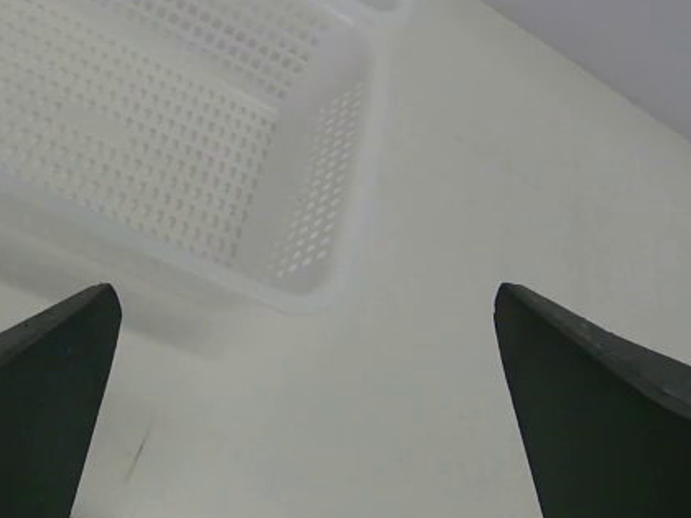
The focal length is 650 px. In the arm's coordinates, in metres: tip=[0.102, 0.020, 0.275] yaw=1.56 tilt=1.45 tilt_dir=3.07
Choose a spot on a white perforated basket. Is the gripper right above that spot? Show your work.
White perforated basket: pixel (17, 32)
Spot straight below the gripper: (101, 481)
Offset right in the image ≈ -0.111 m
Offset up in the image ≈ 0.304 m
Image right, in the arm's axes = (cos(yaw), sin(yaw)) = (cos(1.56), sin(1.56)) = (0.011, 1.000)
Image up, in the arm's axes = (-sin(yaw), cos(yaw)) = (-1.000, 0.011)
Move = offset right × image right + offset up × image up = -0.111 × (0.011, 1.000) + 0.304 × (-1.000, 0.011) = (-0.305, -0.108) m
Target = tip + move = (0.102, 0.020) + (-0.305, -0.108) = (-0.203, -0.088) m
Distance to move = √((-0.305)² + (-0.108)²) = 0.324 m
Lined up (within 0.02 m)? 0.324 ≥ 0.02, so no
